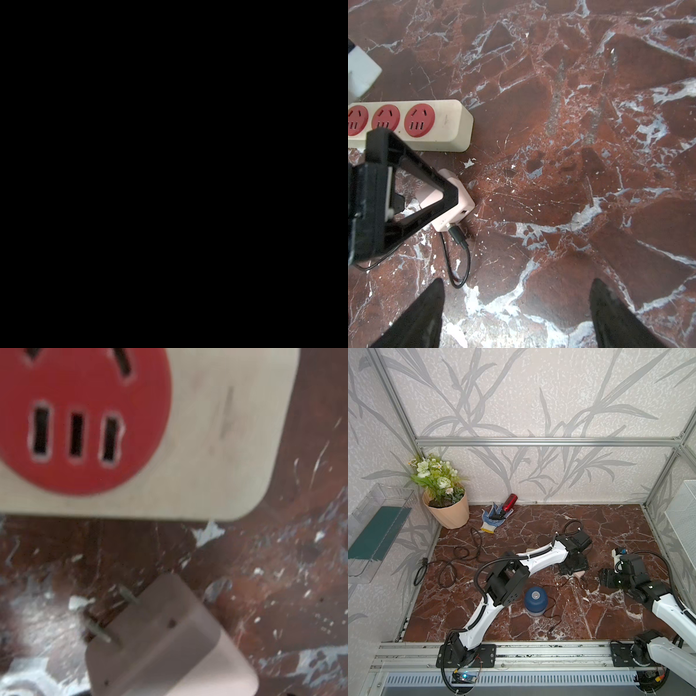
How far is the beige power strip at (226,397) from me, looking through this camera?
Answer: About 71 millimetres
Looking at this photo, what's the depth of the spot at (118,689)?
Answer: About 89 millimetres
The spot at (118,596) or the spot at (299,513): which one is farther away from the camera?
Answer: The spot at (299,513)
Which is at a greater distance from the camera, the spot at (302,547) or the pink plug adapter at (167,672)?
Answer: The spot at (302,547)
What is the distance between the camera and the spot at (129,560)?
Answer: About 106 millimetres
